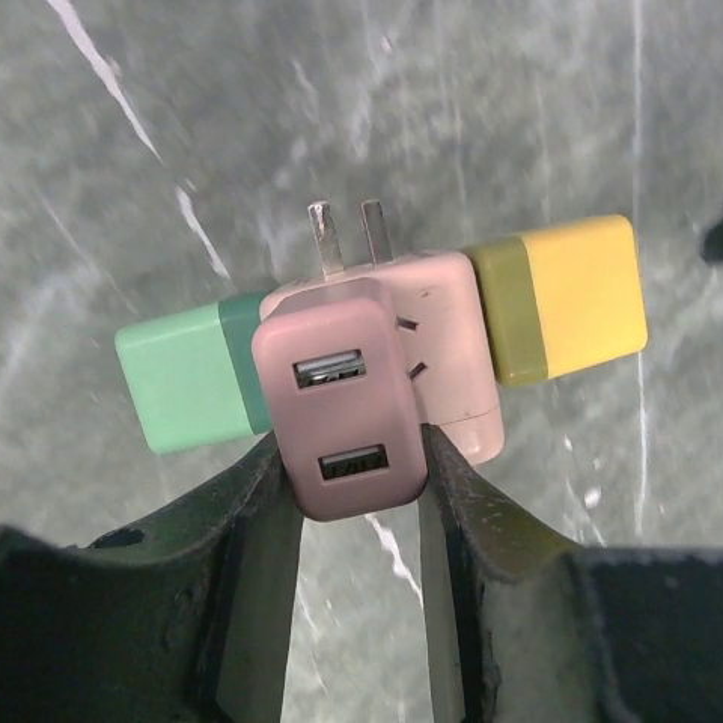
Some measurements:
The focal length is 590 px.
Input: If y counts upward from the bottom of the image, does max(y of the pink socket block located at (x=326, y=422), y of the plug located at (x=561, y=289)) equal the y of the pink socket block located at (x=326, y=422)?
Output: no
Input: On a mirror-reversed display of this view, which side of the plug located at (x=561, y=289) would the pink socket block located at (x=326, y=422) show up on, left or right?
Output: right
